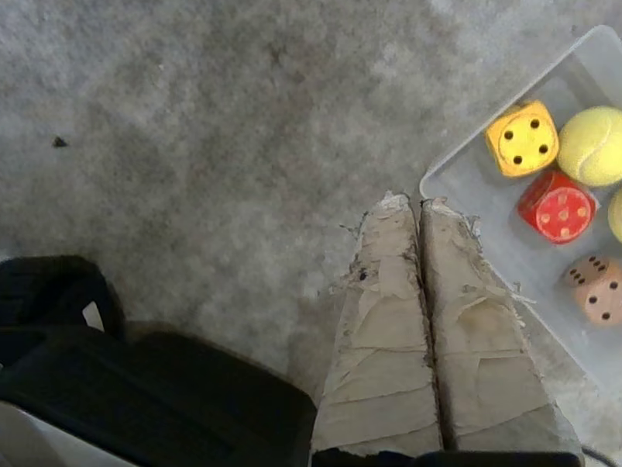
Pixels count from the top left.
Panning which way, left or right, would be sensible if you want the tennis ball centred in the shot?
right
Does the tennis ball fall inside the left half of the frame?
no
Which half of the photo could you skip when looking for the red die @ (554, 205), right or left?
left
